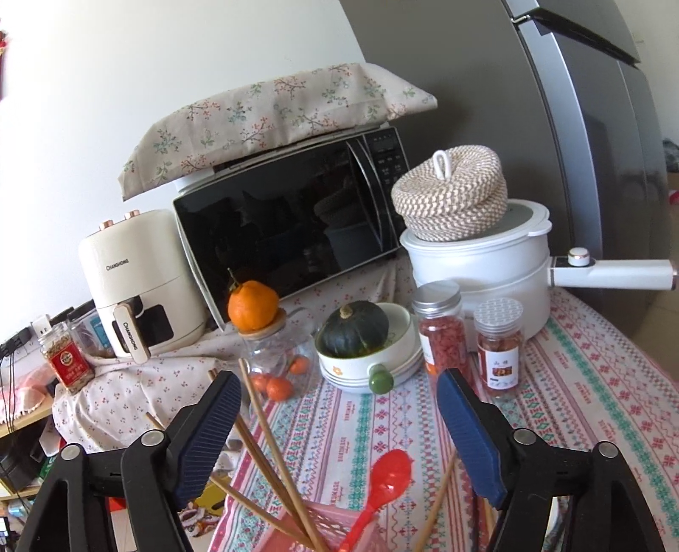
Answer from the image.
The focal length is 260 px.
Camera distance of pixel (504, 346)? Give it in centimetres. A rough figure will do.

30 cm

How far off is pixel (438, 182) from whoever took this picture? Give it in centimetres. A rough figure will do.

39 cm

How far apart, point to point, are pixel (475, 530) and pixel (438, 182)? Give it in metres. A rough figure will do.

0.41 m

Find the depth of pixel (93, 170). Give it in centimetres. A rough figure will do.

66 cm

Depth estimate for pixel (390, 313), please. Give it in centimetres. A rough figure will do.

49 cm

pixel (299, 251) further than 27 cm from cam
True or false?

True

